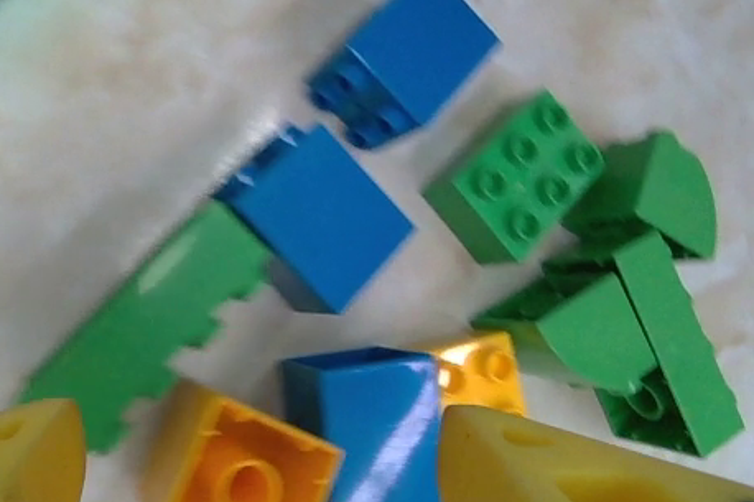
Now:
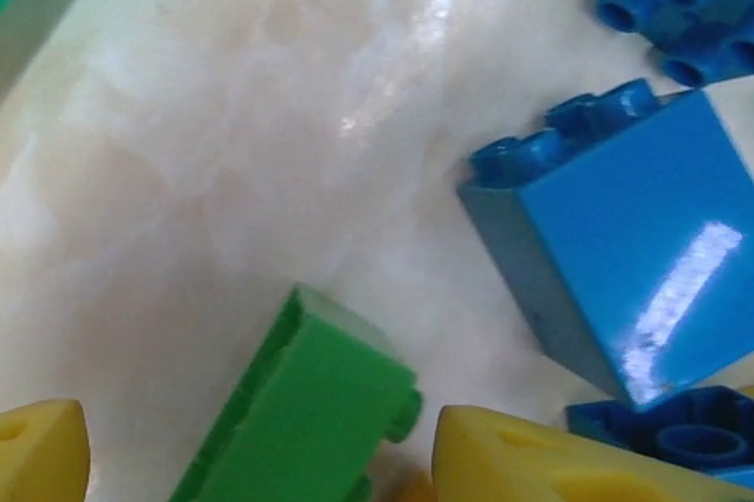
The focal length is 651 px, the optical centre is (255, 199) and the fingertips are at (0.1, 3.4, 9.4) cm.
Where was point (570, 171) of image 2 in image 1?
[265, 185]
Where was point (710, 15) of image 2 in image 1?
[366, 104]
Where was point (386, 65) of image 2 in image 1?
[179, 114]
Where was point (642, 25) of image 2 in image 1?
[335, 108]
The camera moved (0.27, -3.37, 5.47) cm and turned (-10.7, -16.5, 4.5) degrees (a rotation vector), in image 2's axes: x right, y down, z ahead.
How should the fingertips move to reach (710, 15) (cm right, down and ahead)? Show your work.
Match in image 1: (366, 104)
Lens distortion: small
With the camera's turn undone = (366, 104) rotated by (10.7, 16.5, -4.5) degrees = (572, -60)
Shift in x = 572 − 710 = -138 px
Pixels from centre = 572 − 255 = 317 px
Depth = (focal length × move right − pixels from centre × move ahead) / shift = (651 × 0.27 − 317 × 5.47) / (-138) = (175.77 − 1733.99) / (-138) = -1558.22 / (-138) = 11.3 cm
Right of the camera ≈ 8.1 cm
Down from the camera ≈ -3.2 cm
From the fingertips = (right, down, depth) − fingertips = (8.1, -3.2, 11.3) − (0.1, 3.4, 9.4) = (8.0, -6.6, 1.9) cm
If I closed now, would that point be between the fingertips? no
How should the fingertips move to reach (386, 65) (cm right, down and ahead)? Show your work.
Match in image 1: (179, 114)
Lens distortion: small
With the camera's turn undone = (179, 114) rotated by (10.7, 16.5, -4.5) degrees = (357, -17)
Shift in y = -17 − 65 = -82 px
Pixels from centre = -17 − 199 = -216 px
Depth = (focal length × move down − pixels from centre × move ahead) / shift = (651 × (-3.37) − (-216) × 5.47) / (-82) = (-2193.87 − (-1181.52)) / (-82) = -1012.35 / (-82) = 12.3 cm
Right of the camera = (x − centre x) × depth / focal length = (386 − 255) × 12.3 / 651 = 2.5 cm
Down from the camera = (y − centre y) × depth / focal length = (65 − 199) × 12.3 / 651 = -2.5 cm
From the fingertips = (right, down, depth) − fingertips = (2.5, -2.5, 12.3) − (0.1, 3.4, 9.4) = (2.4, -5.9, 2.9) cm
If I closed now, would that point be between the fingertips? no
